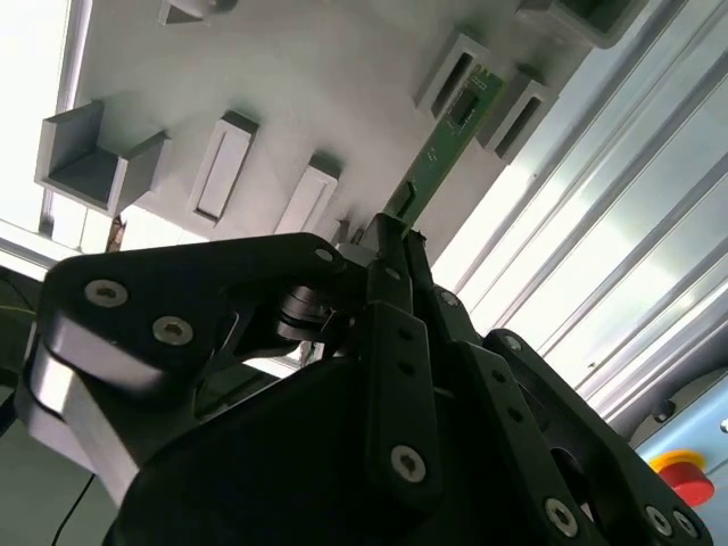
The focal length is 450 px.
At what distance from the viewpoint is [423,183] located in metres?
0.154

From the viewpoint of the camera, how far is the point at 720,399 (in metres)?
0.270

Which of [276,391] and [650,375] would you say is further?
[650,375]

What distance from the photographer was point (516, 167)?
0.787ft

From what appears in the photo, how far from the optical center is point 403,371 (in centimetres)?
8.4

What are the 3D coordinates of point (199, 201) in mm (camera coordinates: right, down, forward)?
(-87, -37, 240)

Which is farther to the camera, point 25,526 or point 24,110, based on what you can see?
point 25,526

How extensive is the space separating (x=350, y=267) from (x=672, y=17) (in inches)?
7.77

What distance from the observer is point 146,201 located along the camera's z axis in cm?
25.0

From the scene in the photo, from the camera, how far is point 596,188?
0.244 meters

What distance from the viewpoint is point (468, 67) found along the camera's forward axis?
188mm

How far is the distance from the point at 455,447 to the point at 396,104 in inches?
6.98

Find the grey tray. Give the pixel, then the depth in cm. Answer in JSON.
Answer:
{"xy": [224, 167], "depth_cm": 22.9}

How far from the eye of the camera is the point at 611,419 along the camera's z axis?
13.12 inches

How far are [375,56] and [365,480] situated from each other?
19.4cm

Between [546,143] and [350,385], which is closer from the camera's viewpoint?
[350,385]

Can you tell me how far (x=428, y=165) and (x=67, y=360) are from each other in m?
0.120

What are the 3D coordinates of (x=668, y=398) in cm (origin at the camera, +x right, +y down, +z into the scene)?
(21.4, 9.0, 31.1)
